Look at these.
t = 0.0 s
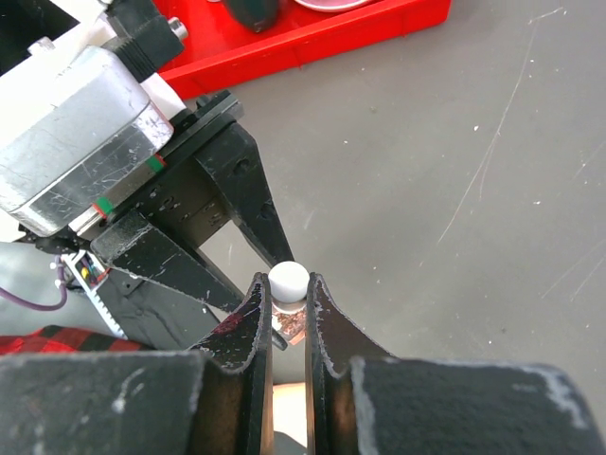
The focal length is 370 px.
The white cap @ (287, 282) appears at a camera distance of 132 mm.
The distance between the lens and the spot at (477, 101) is 458 mm.
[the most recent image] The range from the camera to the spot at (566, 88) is 435 mm.
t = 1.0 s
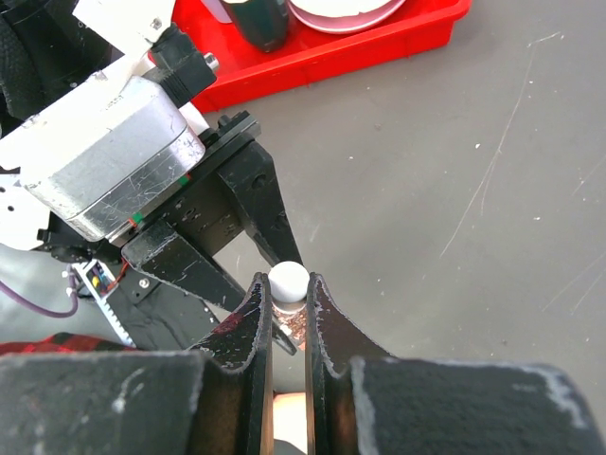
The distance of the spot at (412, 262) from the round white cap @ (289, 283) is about 355 mm.
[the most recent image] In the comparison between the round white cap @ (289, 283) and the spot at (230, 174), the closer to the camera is the round white cap @ (289, 283).
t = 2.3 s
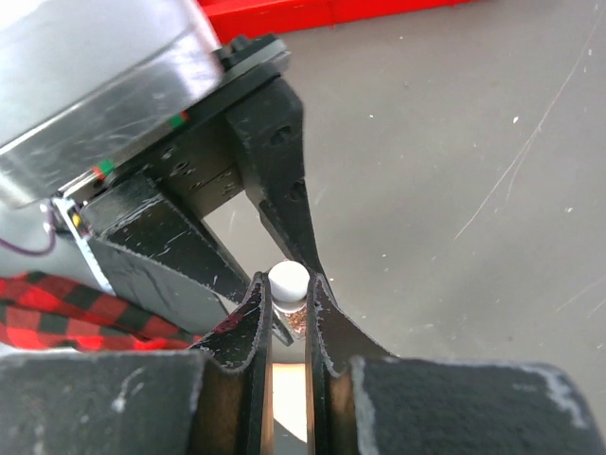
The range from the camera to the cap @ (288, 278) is 132 mm.
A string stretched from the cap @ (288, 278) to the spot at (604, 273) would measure 395 mm.
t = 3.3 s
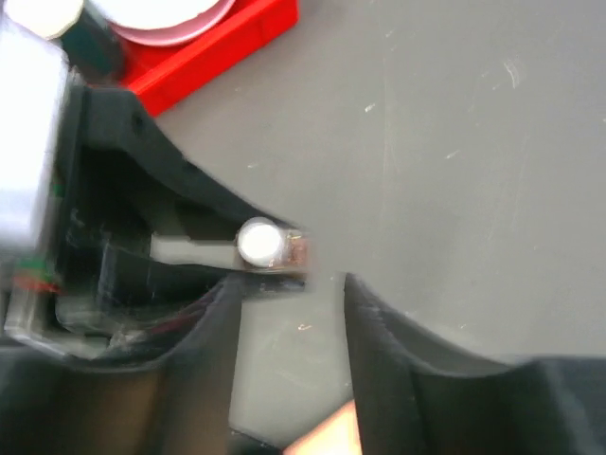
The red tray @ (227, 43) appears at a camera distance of 432 mm.
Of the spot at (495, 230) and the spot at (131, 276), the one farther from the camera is the spot at (495, 230).
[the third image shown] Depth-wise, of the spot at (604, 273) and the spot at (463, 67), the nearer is the spot at (604, 273).
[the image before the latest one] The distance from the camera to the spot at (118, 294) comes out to 482 mm.
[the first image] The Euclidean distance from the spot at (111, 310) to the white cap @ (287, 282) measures 484 mm.
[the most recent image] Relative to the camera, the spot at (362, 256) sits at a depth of 424 mm.
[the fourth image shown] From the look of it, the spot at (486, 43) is 460 mm from the camera.
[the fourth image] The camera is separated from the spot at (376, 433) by 86 mm.
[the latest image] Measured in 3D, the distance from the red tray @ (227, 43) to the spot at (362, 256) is 294 mm.
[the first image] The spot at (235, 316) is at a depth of 99 mm.
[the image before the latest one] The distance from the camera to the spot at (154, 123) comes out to 64 mm.
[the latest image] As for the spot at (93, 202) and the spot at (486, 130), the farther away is the spot at (486, 130).
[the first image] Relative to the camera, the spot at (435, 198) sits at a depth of 449 mm.
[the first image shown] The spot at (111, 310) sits 525 mm from the camera.
